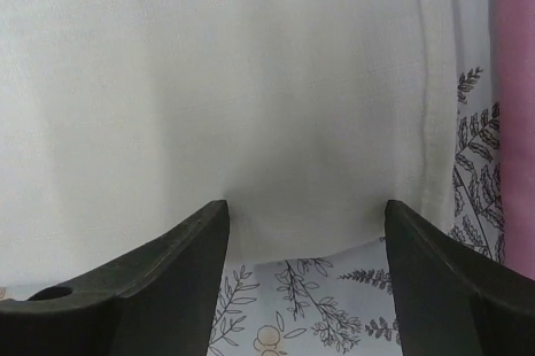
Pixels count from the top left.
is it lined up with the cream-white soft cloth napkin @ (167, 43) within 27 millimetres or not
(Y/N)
N.

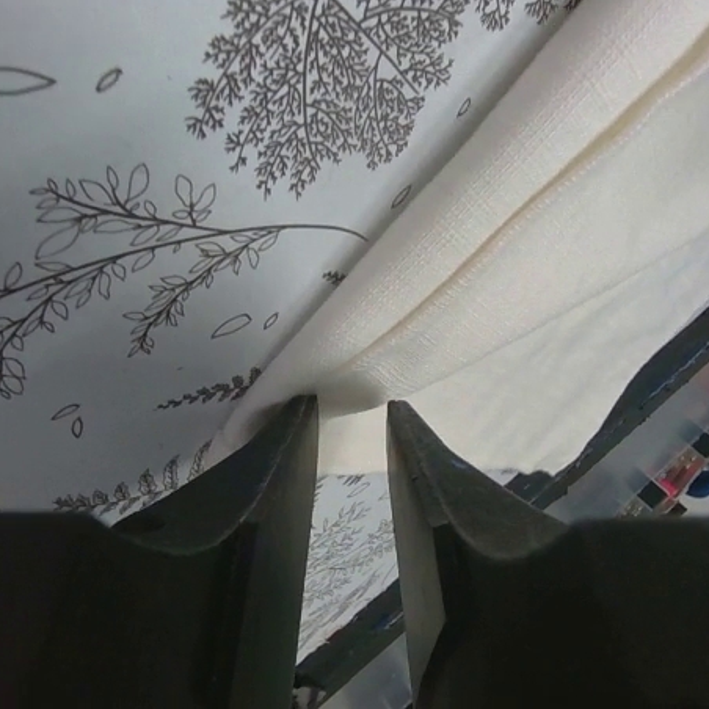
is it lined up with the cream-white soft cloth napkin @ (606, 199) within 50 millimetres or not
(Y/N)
N.

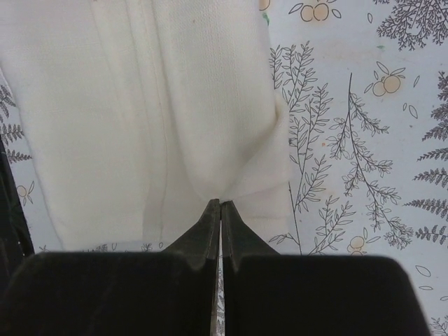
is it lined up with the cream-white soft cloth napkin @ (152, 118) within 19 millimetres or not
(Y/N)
N.

